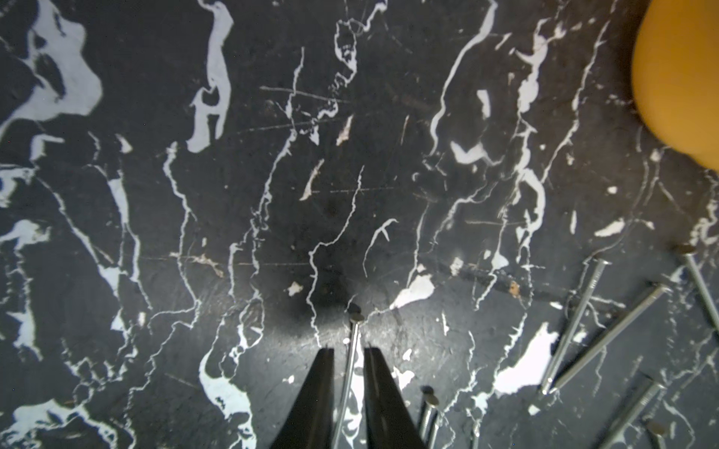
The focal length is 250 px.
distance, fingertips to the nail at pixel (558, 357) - 11 cm
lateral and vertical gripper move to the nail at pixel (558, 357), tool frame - right: 10 cm; down: 3 cm
